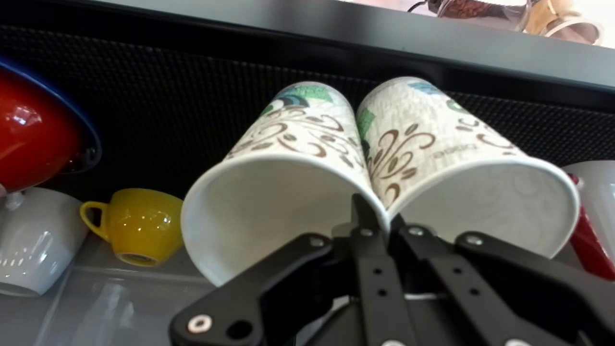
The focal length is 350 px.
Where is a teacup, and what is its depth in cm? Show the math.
Pixel: (145, 223)
Endpoints: (130, 188), (132, 265)
Span in the image = sqrt((132 - 130)^2 + (265 - 188)^2) = 77 px
True span ≈ 8.6 cm
Depth = focal length * true span / span in the image = 350 * 8.6 / 77 = 39.1 cm
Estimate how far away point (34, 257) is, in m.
0.37
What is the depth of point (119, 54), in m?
0.22
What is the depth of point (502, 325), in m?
0.07
